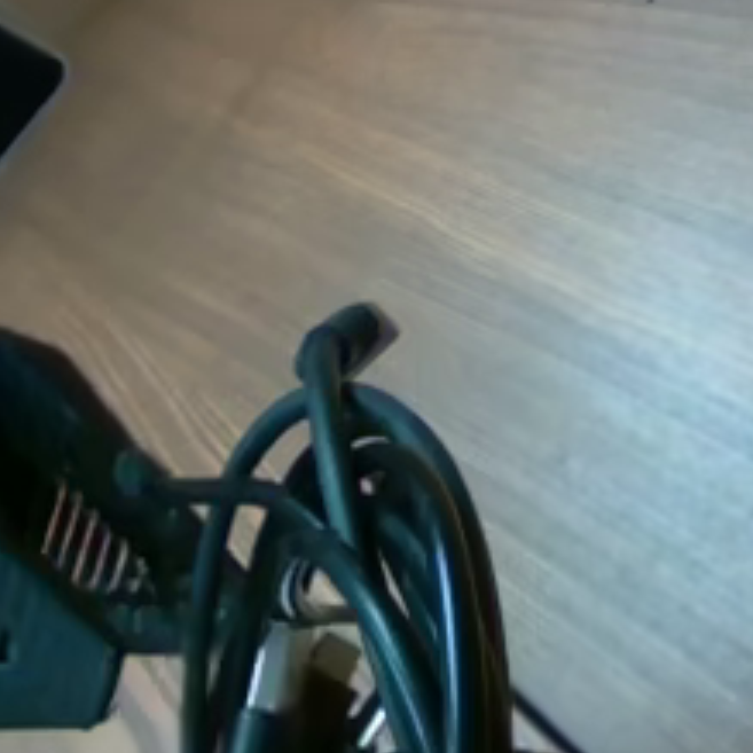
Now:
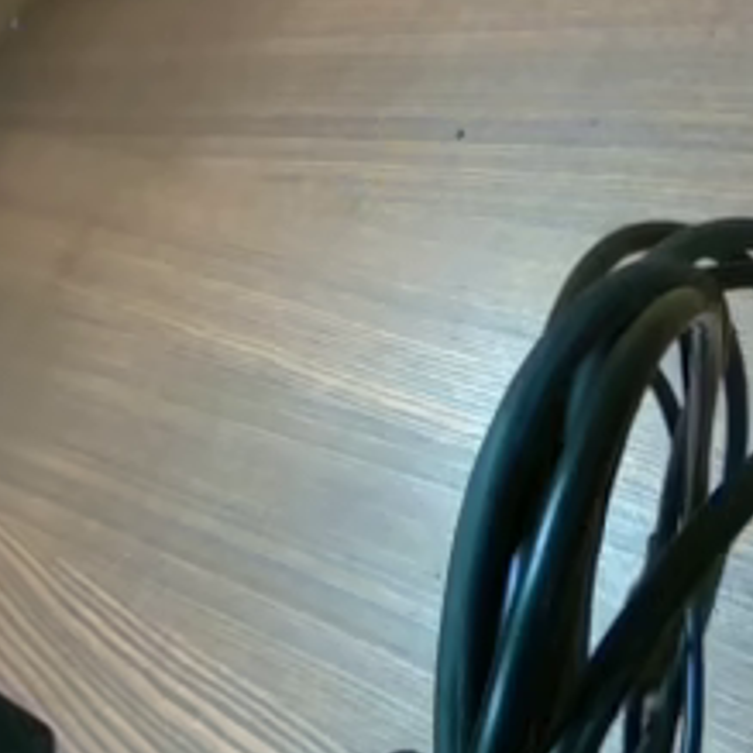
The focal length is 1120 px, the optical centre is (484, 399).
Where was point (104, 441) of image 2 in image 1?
[256, 282]
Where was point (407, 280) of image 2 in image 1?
[572, 150]
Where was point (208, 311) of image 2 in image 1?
[369, 162]
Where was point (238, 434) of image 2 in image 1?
[384, 291]
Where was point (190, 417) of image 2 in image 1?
[340, 268]
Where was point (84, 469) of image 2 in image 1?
[234, 307]
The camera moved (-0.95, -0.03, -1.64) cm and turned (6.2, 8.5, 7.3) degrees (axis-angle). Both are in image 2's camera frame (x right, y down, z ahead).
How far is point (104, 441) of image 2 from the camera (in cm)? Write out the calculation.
Same point in image 1: (256, 282)
Lens distortion: small
Corrected for the turn = (256, 282) rotated by (-6.2, -8.5, -7.3) degrees = (72, 443)
Shift in x = 72 − 104 = -32 px
Pixels from centre = 72 − 484 = -412 px
Depth = (focal length × move right − pixels from centre × move ahead) / shift = (1120 × (-0.95) − (-412) × (-1.64)) / (-32) = (-1064 − 675.68) / (-32) = -1739.68 / (-32) = 54.4 cm
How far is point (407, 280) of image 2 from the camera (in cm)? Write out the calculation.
Same point in image 1: (572, 150)
Lens distortion: small
Corrected for the turn = (572, 150) rotated by (-6.2, -8.5, -7.3) degrees = (382, 276)
Shift in x = 382 − 407 = -25 px
Pixels from centre = 382 − 484 = -102 px
Depth = (focal length × move right − pixels from centre × move ahead) / shift = (1120 × (-0.95) − (-102) × (-1.64)) / (-25) = (-1064 − 167.28) / (-25) = -1231.28 / (-25) = 49.3 cm
